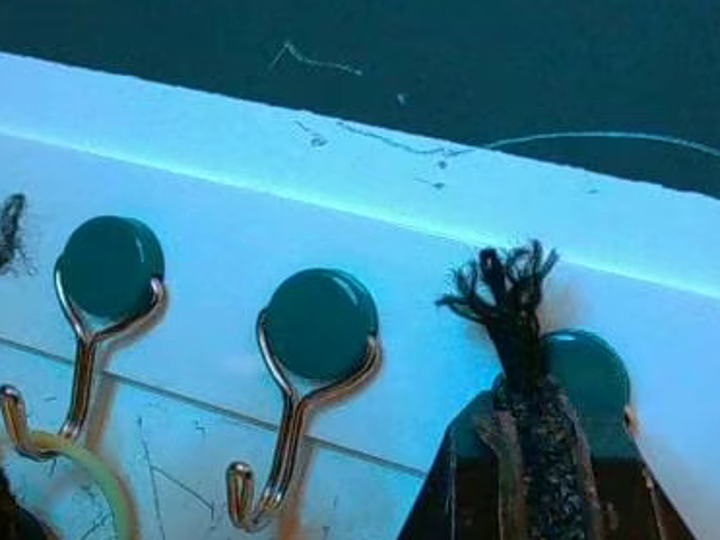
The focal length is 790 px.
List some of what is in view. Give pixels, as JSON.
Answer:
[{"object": "black cord", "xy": [546, 502]}]

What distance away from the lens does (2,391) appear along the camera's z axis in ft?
0.49

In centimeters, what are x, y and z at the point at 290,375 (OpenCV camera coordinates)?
(-1.1, 1.7, 13.0)

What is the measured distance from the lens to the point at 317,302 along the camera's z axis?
128mm

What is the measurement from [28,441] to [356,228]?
7.0 centimetres

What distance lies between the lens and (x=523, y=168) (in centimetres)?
12.4

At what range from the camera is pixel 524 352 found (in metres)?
0.10

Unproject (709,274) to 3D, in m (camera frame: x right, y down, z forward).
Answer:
(0.051, 0.001, 0.111)

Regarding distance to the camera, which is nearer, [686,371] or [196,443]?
[686,371]

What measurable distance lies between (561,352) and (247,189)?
0.204 feet

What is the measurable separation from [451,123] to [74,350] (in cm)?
7.9

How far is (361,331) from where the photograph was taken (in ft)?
0.41

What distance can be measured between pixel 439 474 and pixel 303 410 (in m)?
0.05

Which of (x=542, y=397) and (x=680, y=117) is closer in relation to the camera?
(x=542, y=397)

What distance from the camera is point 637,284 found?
4.49 inches

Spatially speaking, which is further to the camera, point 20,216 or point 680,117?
point 20,216

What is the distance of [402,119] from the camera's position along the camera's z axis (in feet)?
0.43

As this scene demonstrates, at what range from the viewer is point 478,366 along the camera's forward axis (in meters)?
0.12
